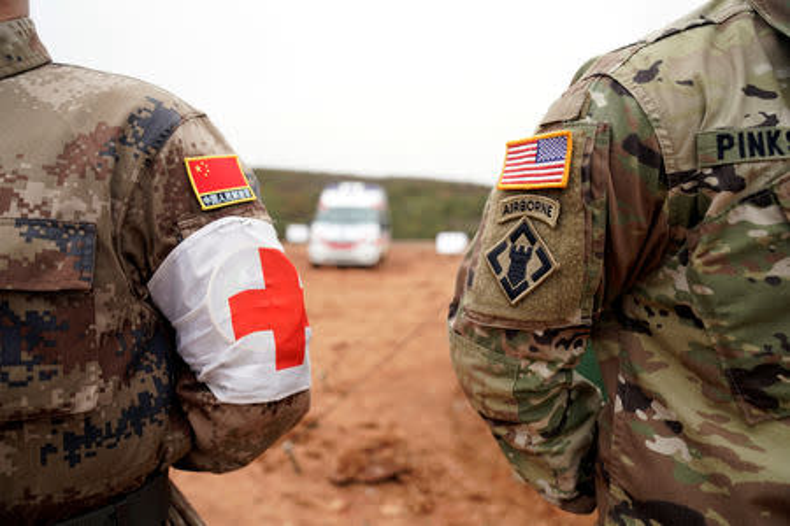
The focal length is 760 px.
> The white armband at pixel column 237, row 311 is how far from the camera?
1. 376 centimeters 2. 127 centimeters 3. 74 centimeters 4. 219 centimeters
3. 74 centimeters
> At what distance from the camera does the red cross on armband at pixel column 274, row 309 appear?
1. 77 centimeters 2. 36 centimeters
1. 77 centimeters
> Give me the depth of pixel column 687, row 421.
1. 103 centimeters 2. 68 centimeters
2. 68 centimeters
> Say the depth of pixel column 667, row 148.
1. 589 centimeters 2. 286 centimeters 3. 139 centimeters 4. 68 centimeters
4. 68 centimeters
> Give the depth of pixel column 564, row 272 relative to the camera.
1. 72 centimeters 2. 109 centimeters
1. 72 centimeters
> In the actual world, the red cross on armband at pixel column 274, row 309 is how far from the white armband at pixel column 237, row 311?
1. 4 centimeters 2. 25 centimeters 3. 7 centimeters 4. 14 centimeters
1. 4 centimeters
